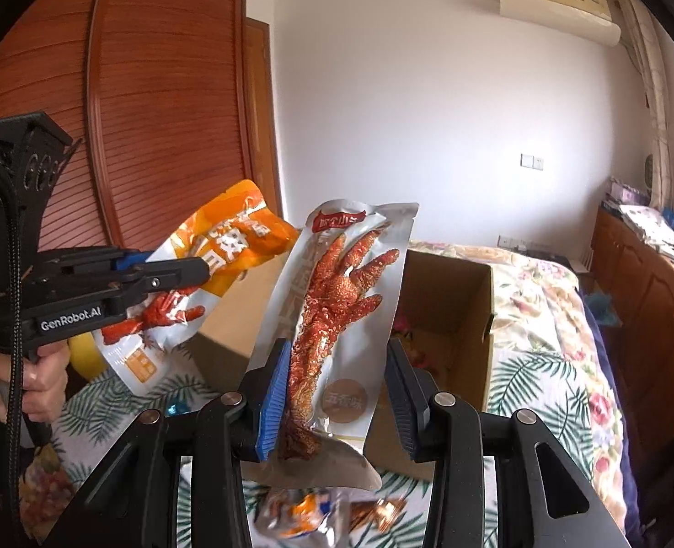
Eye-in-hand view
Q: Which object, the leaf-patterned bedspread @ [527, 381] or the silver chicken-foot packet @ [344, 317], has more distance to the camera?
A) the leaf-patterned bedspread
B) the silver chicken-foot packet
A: A) the leaf-patterned bedspread
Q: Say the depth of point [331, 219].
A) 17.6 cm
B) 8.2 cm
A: A) 17.6 cm
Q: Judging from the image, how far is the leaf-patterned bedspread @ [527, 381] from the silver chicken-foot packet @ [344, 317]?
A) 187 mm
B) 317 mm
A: B) 317 mm
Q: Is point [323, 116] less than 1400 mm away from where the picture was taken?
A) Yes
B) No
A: B) No
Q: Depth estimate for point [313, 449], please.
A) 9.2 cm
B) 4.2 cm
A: A) 9.2 cm
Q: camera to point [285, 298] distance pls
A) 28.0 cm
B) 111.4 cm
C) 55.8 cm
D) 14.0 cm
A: D) 14.0 cm
